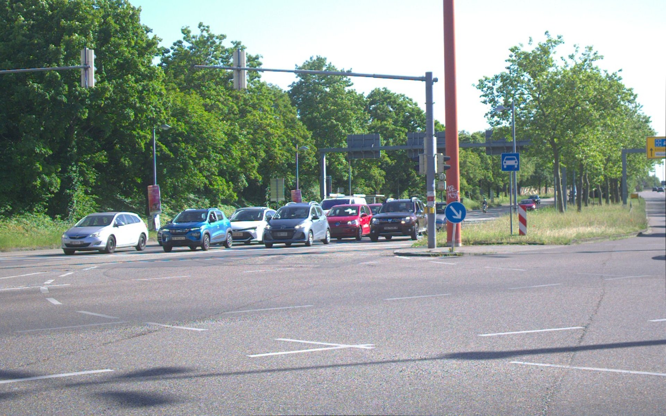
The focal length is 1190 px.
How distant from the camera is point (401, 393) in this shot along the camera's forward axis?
358 inches

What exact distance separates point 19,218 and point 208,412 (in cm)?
5093

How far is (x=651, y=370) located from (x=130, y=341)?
17.5ft

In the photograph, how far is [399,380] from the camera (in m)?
9.67

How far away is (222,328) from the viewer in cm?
1368

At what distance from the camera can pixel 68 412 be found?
27.5ft

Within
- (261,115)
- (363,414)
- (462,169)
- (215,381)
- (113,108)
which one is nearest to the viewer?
(363,414)

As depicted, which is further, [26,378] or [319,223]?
[319,223]

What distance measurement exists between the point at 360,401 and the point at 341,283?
12197 mm

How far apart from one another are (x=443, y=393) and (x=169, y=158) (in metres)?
59.2

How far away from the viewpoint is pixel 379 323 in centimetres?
1425

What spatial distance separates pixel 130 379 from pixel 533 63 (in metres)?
64.5

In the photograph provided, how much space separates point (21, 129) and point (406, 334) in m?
54.0

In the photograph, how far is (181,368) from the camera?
34.2 ft

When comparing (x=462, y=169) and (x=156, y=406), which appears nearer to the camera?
(x=156, y=406)

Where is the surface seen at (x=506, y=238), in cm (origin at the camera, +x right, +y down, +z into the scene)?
(571, 112, 3857)

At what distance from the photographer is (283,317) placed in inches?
590

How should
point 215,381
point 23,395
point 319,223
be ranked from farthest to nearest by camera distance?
point 319,223
point 215,381
point 23,395

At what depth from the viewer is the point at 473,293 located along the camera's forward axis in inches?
739

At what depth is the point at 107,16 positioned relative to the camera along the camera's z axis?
57.0 m

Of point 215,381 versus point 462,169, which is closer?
point 215,381

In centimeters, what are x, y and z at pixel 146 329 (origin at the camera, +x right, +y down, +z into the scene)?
(-213, 145, 1377)

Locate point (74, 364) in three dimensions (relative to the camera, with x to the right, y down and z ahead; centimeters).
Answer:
(-230, 144, 1067)
